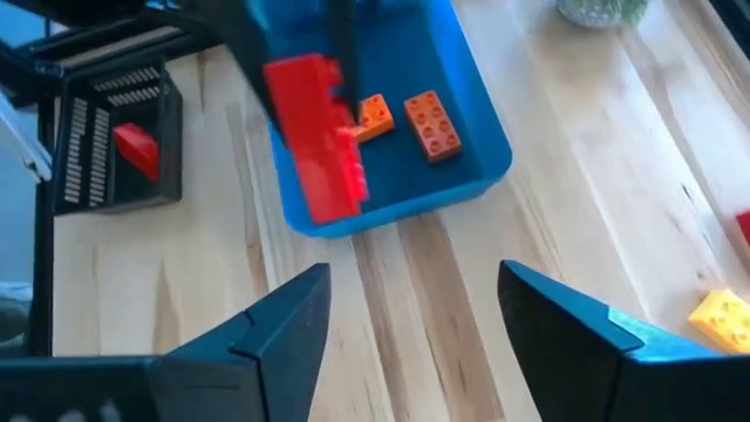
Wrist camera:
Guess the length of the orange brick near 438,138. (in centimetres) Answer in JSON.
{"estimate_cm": 6.6}
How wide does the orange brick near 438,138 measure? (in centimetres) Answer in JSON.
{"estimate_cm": 3.2}
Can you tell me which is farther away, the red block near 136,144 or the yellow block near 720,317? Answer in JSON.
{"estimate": "red block"}
